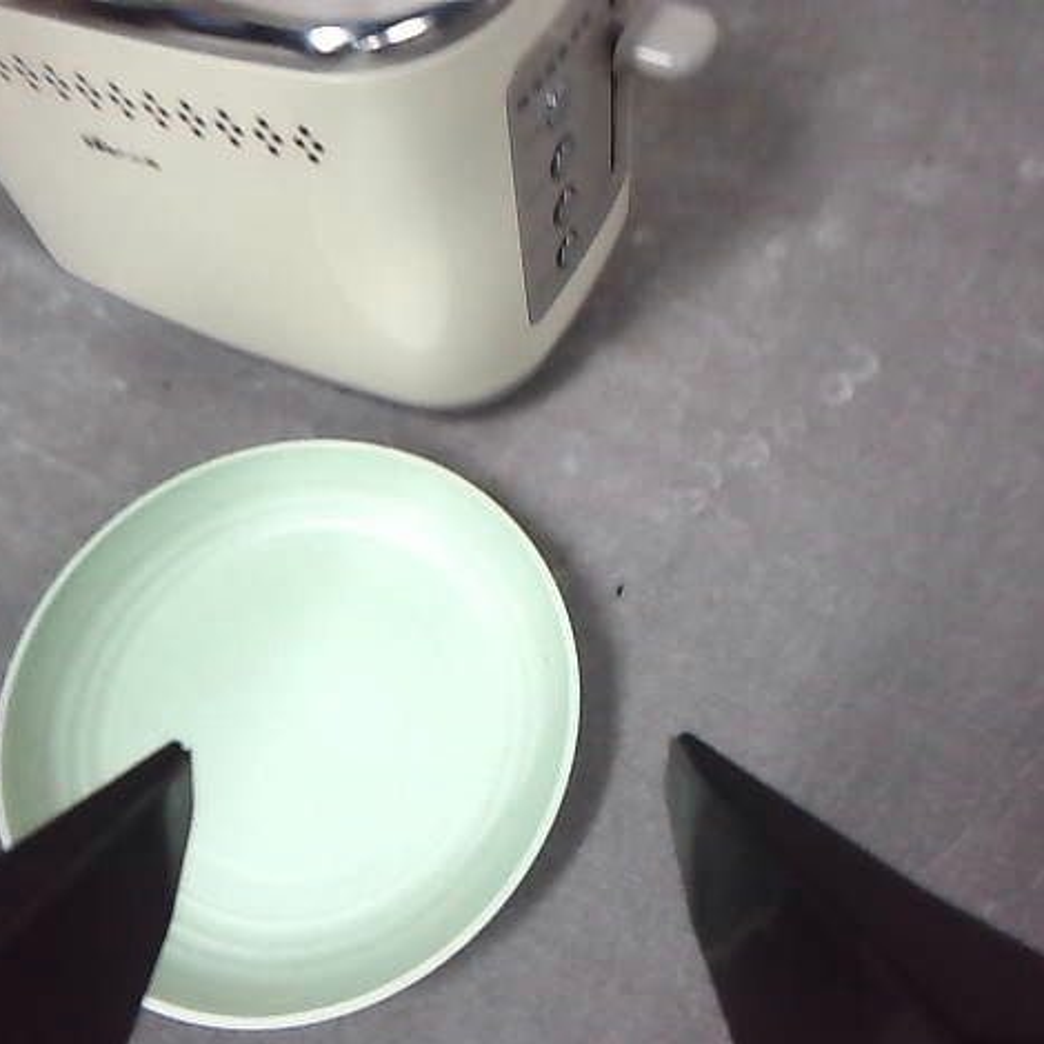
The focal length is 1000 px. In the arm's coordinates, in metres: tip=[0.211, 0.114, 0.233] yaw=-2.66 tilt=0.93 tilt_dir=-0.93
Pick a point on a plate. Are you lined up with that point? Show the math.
Plate: pixel (289, 720)
Going straight down, the gripper lands at: (572, 989)
Error right in the image ≈ -0.091 m
Error up in the image ≈ 0.086 m
Image right, in the arm's axes = (cos(yaw), sin(yaw)) = (cos(-2.66), sin(-2.66)) = (-0.886, -0.463)
Image up, in the arm's axes = (-sin(yaw), cos(yaw)) = (0.463, -0.886)
Move = error right × image right + error up × image up = -0.091 × (-0.886, -0.463) + 0.086 × (0.463, -0.886) = (0.120, -0.034) m
Goal = tip + move = (0.211, 0.114) + (0.120, -0.034) = (0.331, 0.080) m
Length of the move = √(0.120² + (-0.034)²) = 0.125 m
Lined up (within 0.02 m)? 0.125 ≥ 0.02, so no
